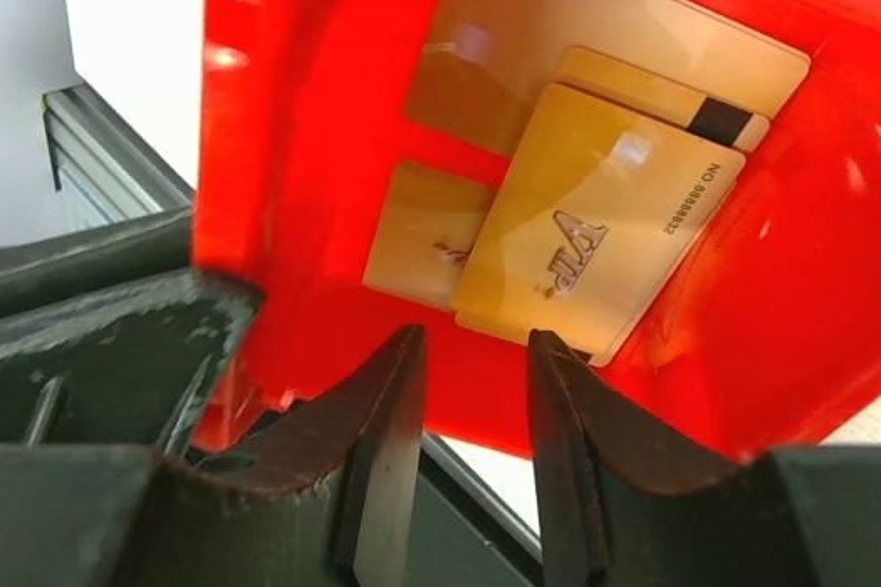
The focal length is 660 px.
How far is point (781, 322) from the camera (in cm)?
13.7
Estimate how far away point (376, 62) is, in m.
0.15
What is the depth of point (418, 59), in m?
0.16
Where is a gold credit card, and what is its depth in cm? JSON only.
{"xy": [609, 190], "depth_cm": 17.1}
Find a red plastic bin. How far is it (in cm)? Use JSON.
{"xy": [870, 232], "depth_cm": 11.7}
